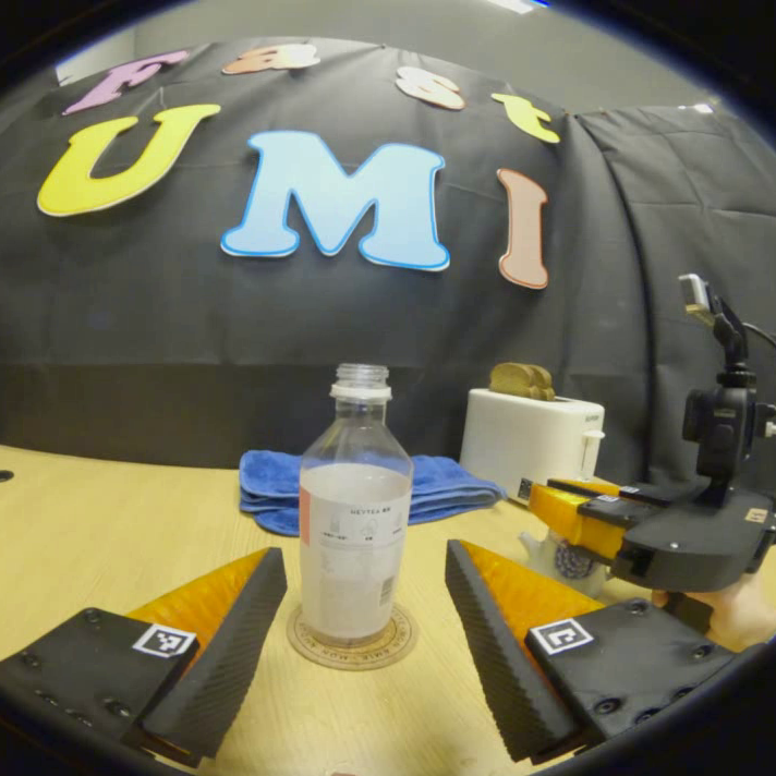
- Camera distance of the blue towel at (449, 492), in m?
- 0.432 meters
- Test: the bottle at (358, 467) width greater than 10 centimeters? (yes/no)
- no
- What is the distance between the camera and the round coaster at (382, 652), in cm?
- 17.5 centimeters
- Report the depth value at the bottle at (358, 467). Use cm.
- 16.6 centimeters
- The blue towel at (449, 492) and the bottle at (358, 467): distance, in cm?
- 30.9 centimeters
